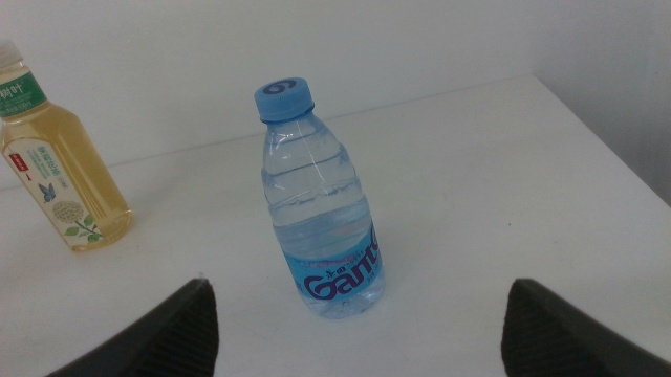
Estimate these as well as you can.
> The yellow tea bottle seen at (59, 167) — how far ahead of the fingertips along the approach axis, in centimeters? Round it. Say it as you would aloud.
thirty-one centimetres
> Does the end effector have to travel left to line up with the yellow tea bottle seen at (59, 167)? Reply YES or NO.
YES
